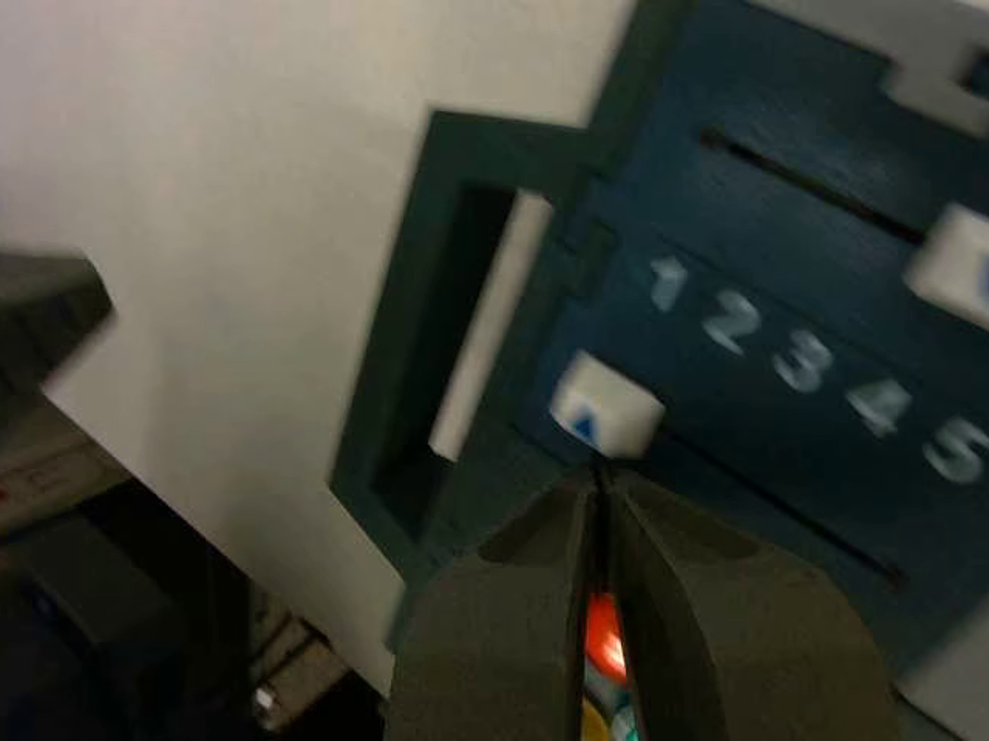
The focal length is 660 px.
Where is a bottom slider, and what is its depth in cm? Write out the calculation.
Pixel: (604, 405)
Edge pixels: (560, 382), (650, 438)
Size in the image = √((650 − 560)² + (438 − 382)²) = 106 px
True size ≈ 2.2 cm
Distance = focal length × true size ÷ size in the image = 660 × 2.2 ÷ 106 = 13.7 cm
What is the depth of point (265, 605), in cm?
40.4
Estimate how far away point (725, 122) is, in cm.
11.6
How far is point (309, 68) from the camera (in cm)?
27.0
